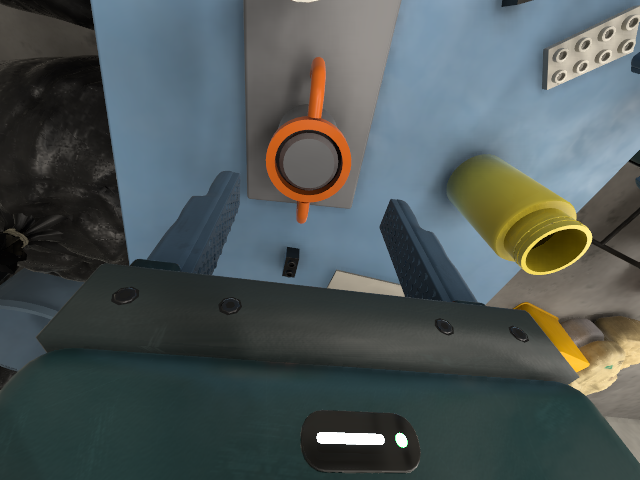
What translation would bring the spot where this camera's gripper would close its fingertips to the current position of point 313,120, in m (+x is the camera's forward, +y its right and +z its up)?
(0.023, -0.001, 0.055)

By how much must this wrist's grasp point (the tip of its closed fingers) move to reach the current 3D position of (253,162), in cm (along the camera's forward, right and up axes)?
(10.4, -6.0, 5.2)

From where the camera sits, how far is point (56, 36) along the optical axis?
0.79m

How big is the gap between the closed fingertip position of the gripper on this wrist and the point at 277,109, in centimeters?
12.3

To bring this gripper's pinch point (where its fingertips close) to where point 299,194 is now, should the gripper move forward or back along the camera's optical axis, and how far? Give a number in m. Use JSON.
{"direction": "forward", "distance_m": 0.054}

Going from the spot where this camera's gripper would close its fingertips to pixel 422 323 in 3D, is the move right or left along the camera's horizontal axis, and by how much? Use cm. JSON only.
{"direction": "right", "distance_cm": 2.7}

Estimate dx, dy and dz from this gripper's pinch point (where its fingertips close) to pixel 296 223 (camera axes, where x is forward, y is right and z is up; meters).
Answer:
(0.160, -0.024, -0.002)

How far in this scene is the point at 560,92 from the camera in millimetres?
240

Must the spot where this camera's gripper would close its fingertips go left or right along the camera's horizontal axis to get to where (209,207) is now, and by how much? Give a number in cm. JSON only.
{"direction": "left", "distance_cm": 4.1}

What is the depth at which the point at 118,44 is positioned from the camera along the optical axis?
206 millimetres

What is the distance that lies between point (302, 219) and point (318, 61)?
0.358 feet

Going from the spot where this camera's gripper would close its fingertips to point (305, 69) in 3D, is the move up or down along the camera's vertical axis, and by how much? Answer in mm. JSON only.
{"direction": "up", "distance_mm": 112}

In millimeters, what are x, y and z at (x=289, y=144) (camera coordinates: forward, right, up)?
(184, -21, 64)

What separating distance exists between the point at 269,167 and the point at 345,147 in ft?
0.18

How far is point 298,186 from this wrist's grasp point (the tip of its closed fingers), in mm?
56

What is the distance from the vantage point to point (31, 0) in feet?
1.52

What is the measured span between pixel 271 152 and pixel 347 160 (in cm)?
5.3

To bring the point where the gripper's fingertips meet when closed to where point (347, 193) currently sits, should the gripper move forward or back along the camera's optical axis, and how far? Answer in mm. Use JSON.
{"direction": "forward", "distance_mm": 128}

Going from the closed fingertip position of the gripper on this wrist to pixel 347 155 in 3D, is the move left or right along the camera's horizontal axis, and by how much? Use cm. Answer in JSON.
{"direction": "right", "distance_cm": 2.2}

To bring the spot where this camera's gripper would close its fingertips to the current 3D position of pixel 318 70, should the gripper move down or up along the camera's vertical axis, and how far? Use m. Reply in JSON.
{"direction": "up", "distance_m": 0.082}
